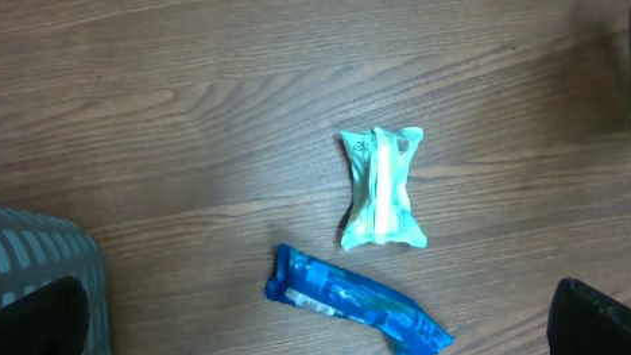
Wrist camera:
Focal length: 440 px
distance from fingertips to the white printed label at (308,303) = 32.4 cm
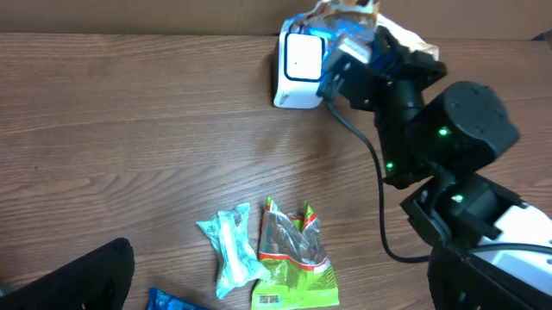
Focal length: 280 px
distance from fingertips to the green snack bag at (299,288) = 37.5 cm
